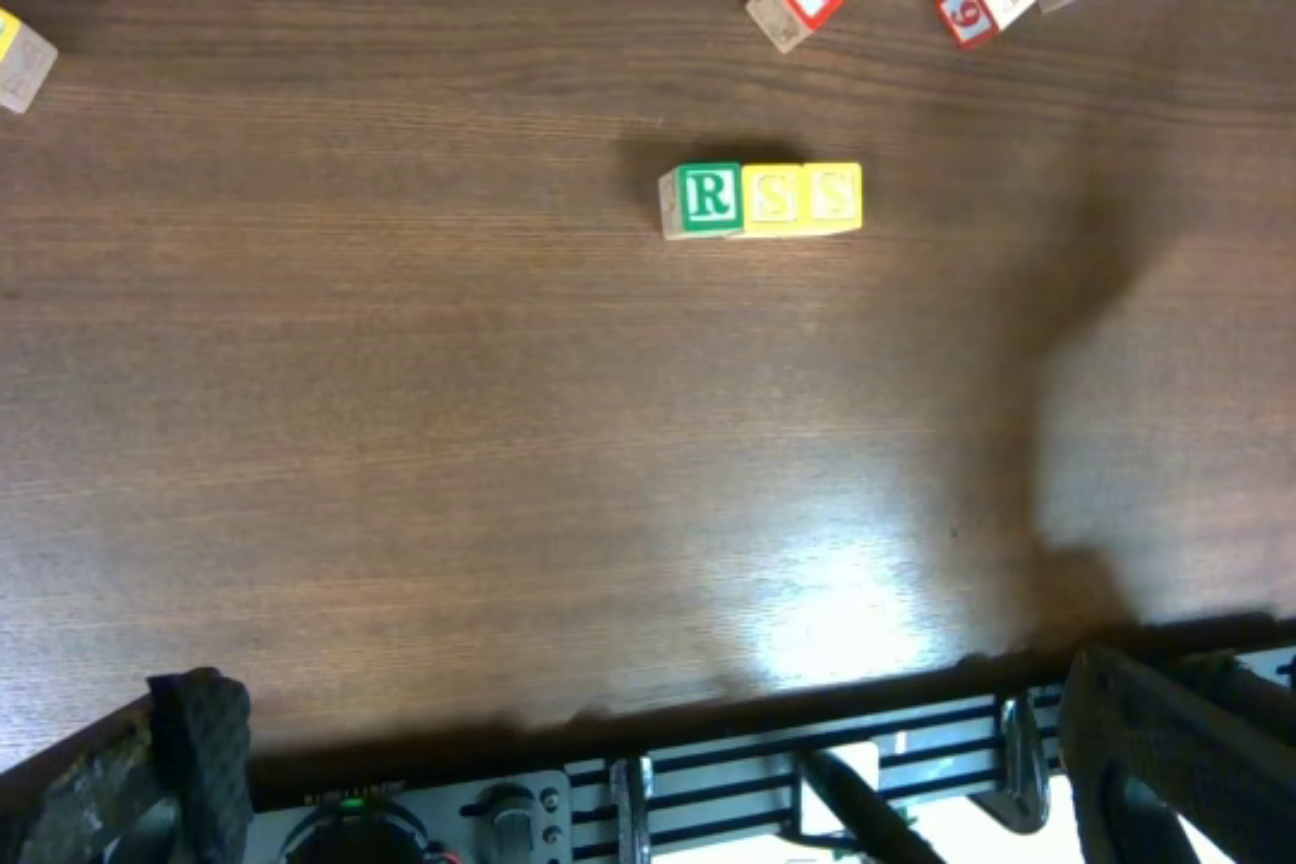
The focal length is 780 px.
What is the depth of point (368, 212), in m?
0.35
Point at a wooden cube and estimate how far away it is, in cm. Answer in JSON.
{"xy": [702, 188], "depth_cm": 35.1}
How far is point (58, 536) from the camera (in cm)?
33.2
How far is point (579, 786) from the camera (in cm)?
39.5
